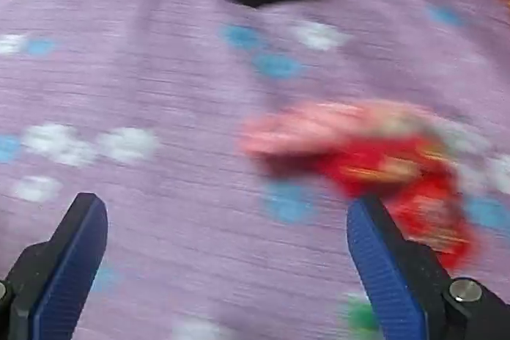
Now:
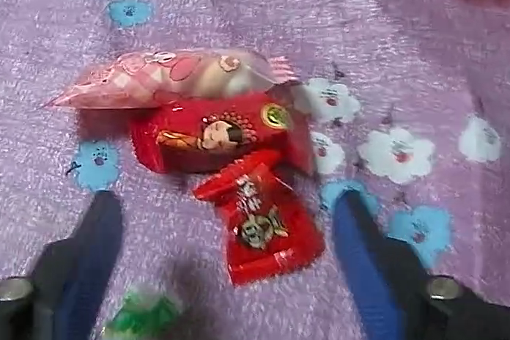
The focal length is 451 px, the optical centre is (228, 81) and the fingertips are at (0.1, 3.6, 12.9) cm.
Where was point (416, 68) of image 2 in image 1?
out of view
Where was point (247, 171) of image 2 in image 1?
[422, 194]
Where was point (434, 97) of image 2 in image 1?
out of view
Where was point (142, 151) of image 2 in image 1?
[332, 187]
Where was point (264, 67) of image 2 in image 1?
[413, 112]
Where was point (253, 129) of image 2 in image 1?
[418, 162]
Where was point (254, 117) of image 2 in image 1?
[417, 153]
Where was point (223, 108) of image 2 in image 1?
[395, 148]
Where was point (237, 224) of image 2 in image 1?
[422, 235]
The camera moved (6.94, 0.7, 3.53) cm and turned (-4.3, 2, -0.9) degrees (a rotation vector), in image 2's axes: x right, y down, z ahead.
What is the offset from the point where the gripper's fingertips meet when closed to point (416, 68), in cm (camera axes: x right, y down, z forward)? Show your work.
Same point in image 1: out of view, so can't triangulate
Depth by eye ≈ 16.7 cm
Right of the camera ≈ 7.4 cm
Down from the camera ≈ -0.5 cm
From the fingertips = (right, down, depth) − fingertips = (7.4, -0.5, 16.7) − (0.1, 3.6, 12.9) = (7.3, -4.1, 3.8) cm
If I closed now, would that point be between the fingertips? no
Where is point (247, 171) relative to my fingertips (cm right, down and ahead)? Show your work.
Same point in image 1: (422, 194)
Lens distortion: too large to triangulate
Depth by eye ≈ 14.0 cm
Right of the camera = (x − centre x) × depth / focal length = (247 − 228) × 14.0 / 451 = 0.6 cm
Down from the camera = (y − centre y) × depth / focal length = (171 − 81) × 14.0 / 451 = 2.8 cm
From the fingertips = (right, down, depth) − fingertips = (0.6, 2.8, 14.0) − (0.1, 3.6, 12.9) = (0.5, -0.8, 1.1) cm
If I closed now, would that point be between the fingertips? maybe
